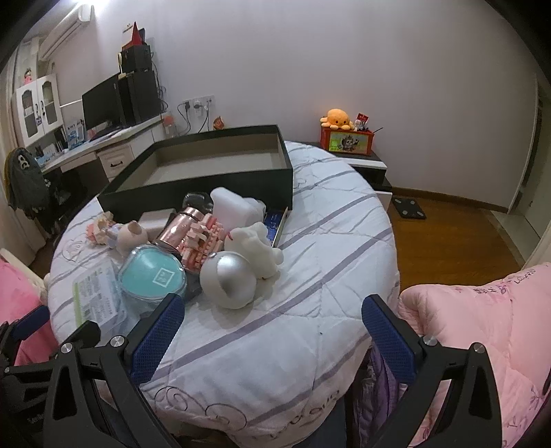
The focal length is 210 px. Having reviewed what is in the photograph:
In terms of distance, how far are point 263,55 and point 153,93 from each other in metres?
0.79

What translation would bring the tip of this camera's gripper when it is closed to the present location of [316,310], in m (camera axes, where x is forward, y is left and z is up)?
(0.032, -0.035, -0.023)

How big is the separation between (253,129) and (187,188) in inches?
9.54

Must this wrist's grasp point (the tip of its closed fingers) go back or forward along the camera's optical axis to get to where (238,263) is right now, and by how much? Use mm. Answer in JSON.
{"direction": "forward", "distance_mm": 26}

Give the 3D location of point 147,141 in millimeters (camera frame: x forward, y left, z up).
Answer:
(1087, 788, 605)

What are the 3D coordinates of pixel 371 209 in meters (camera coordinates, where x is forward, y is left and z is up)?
(0.259, -0.133, 0.036)

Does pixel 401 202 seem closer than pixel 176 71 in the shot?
No

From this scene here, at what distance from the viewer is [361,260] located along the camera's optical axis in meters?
0.20

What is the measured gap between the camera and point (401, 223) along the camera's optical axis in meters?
1.31

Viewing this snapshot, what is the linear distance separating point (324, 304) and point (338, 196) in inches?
6.61

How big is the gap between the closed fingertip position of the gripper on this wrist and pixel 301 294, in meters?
0.05

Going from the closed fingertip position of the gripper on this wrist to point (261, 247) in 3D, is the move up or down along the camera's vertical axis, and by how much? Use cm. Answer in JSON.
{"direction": "up", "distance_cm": 2.8}

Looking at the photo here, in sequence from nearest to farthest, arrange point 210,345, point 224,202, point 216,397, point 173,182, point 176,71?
point 216,397, point 210,345, point 224,202, point 173,182, point 176,71

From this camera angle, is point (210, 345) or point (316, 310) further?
point (316, 310)

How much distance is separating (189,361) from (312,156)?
0.38 metres

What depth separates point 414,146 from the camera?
50.79 inches

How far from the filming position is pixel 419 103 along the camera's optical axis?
105.0 cm

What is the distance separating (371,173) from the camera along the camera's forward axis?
1.14 metres

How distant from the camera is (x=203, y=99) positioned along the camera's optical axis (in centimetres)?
121.4

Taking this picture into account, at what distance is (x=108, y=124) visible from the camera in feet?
3.88

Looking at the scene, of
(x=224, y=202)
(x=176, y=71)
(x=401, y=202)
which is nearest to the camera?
(x=224, y=202)

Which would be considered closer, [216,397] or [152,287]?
[216,397]

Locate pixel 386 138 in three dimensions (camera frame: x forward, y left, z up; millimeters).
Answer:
(1296, -862, 734)

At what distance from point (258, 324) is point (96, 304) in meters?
0.14

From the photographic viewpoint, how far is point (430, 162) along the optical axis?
53.01 inches

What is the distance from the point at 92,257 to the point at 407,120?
1.81 metres

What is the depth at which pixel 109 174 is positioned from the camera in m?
1.04
